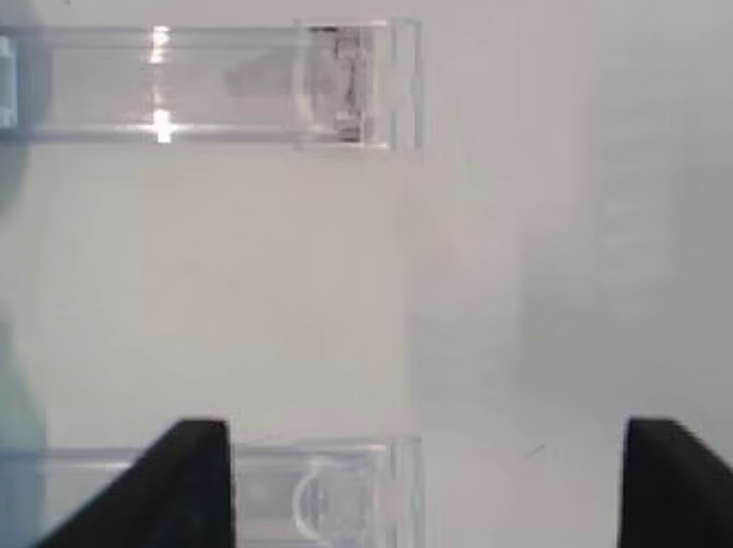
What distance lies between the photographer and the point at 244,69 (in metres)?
0.322

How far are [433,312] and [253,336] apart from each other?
55 mm

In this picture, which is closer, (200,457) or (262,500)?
(200,457)

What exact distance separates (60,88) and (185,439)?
238mm

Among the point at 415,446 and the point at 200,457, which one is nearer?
the point at 200,457

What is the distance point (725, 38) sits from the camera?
1.026ft

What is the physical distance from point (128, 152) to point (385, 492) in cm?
12.8

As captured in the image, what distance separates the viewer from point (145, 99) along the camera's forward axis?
32.5cm

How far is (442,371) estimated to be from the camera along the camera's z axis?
32.2cm

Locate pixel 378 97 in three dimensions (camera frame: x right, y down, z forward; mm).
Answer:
(4, -53, 320)

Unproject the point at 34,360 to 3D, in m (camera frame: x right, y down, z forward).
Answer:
(-0.100, 0.026, 0.330)

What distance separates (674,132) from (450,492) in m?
0.127

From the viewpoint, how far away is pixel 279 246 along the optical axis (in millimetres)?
324

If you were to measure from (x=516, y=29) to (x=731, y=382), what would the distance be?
12.4cm

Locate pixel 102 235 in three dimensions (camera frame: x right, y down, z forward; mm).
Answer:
(-79, -12, 327)

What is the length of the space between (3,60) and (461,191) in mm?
138

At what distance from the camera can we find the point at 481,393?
32.2 cm

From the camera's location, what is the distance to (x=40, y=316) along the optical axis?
1.080 ft

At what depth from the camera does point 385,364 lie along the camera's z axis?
323 millimetres

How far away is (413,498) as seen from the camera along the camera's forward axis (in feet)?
1.063

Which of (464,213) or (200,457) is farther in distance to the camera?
(464,213)
